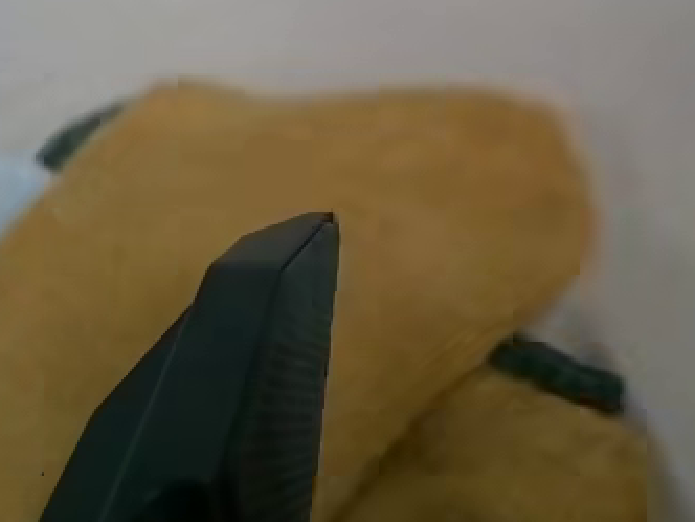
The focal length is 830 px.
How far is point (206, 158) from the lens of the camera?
0.141 m

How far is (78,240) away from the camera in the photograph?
0.435ft

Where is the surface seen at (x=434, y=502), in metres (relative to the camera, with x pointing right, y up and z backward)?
(0.011, -0.031, -0.108)

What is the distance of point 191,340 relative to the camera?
73 mm

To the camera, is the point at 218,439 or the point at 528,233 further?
the point at 528,233

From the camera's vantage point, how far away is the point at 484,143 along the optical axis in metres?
0.143

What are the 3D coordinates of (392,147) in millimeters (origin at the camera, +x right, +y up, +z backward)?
(8, 20, -142)

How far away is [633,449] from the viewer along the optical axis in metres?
0.110

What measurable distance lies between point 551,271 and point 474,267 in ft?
0.045

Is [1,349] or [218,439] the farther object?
[1,349]

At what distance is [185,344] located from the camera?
0.238ft

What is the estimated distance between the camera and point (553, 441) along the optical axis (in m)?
0.112

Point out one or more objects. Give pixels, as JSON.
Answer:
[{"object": "mustard sock", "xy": [344, 279]}]

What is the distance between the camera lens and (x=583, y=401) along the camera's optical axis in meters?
0.116

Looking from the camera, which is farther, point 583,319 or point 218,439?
point 583,319

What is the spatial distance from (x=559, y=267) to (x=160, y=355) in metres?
0.079

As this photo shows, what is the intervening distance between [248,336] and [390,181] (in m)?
0.070
